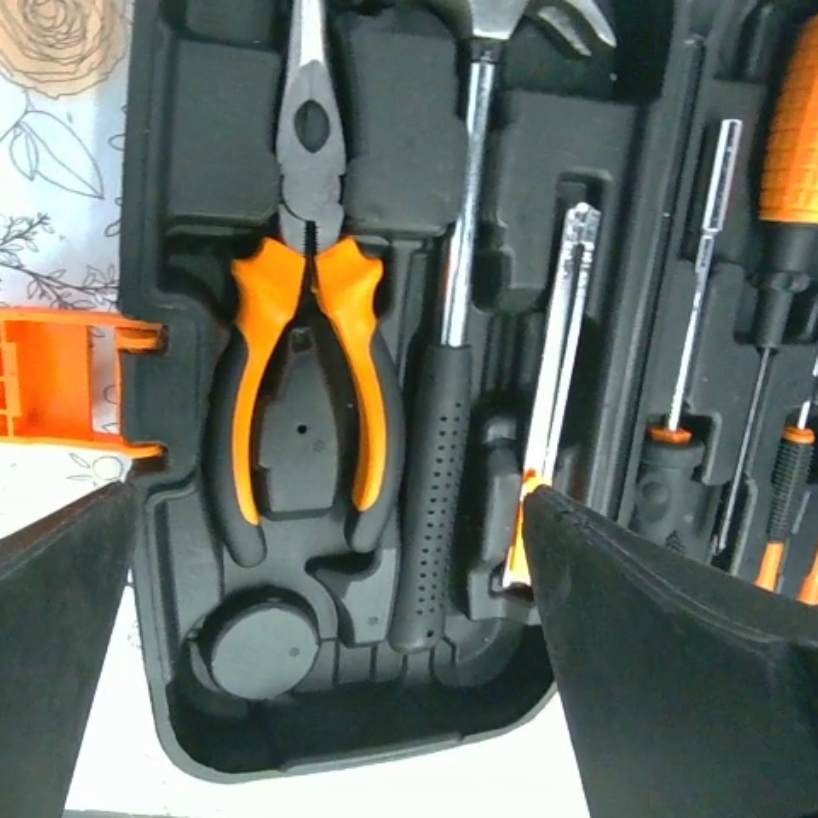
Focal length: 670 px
To find the orange latch in a copy of this photo rotated 180 degrees, should you look on the left or right?
A: left B: right
-> B
After exchanging the two side halves of this picture, would the left half contain the orange latch?
A: yes B: no
-> B
